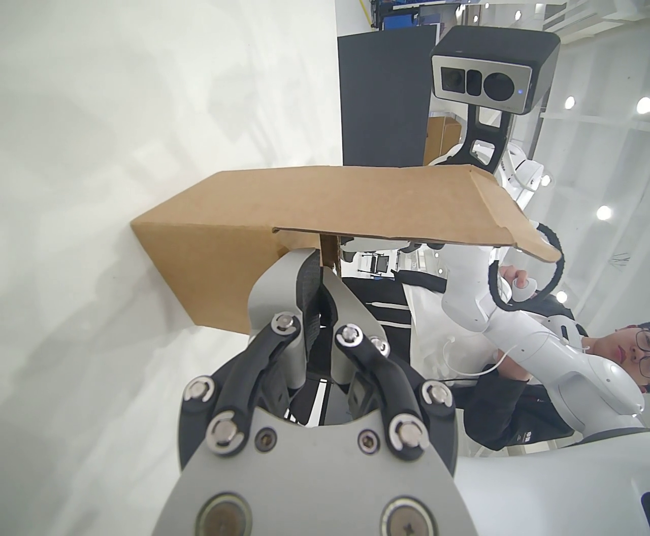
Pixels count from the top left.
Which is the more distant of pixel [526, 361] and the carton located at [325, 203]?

Pixel [526, 361], by depth.

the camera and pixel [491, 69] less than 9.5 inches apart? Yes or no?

Yes

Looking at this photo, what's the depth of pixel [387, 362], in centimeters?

Roughly 7.8 centimeters from the viewpoint.

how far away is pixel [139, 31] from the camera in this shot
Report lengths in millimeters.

Depth: 109 millimeters.

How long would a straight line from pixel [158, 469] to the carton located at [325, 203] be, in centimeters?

It's about 18.9 centimeters.

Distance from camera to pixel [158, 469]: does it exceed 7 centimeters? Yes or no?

Yes

